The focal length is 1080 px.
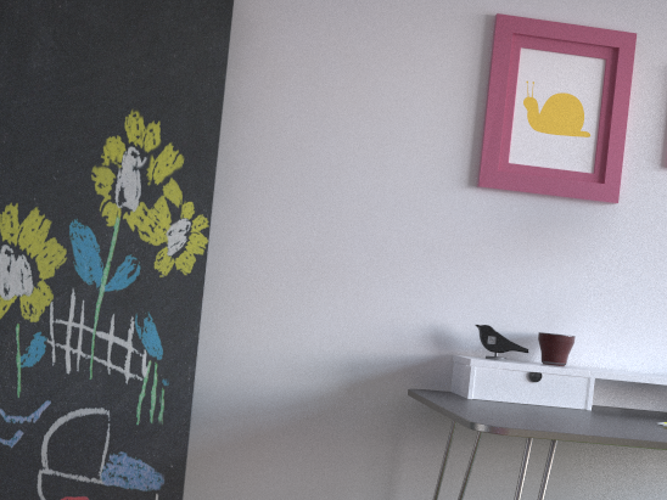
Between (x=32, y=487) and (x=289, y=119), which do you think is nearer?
(x=32, y=487)

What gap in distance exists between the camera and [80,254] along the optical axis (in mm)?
2538

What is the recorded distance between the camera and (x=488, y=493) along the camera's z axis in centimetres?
275

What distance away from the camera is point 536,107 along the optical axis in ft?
9.16

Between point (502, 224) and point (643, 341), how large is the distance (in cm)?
49

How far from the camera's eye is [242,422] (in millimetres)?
2690

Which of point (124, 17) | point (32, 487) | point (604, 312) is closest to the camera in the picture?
point (32, 487)

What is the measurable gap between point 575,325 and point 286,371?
2.49ft

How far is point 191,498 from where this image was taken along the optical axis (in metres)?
2.67

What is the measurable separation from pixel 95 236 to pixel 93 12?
534 millimetres

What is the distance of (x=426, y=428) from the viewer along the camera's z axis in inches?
108

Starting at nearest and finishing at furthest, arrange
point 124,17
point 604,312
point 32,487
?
point 32,487
point 124,17
point 604,312

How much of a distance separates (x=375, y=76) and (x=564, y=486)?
1.16 m

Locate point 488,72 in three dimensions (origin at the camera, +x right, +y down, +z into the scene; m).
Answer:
(0.40, -0.45, 2.79)

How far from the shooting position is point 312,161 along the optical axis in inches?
108

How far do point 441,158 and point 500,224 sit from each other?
0.75 feet

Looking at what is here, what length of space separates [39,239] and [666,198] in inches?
62.5

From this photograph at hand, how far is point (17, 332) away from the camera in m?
2.50

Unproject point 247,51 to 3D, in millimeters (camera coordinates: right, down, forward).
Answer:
(-212, -490, 2731)

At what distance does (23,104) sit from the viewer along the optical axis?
101 inches

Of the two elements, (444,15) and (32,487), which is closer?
(32,487)

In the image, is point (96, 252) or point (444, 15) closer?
point (96, 252)

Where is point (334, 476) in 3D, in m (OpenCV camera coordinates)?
(0.00, 0.58, 2.71)
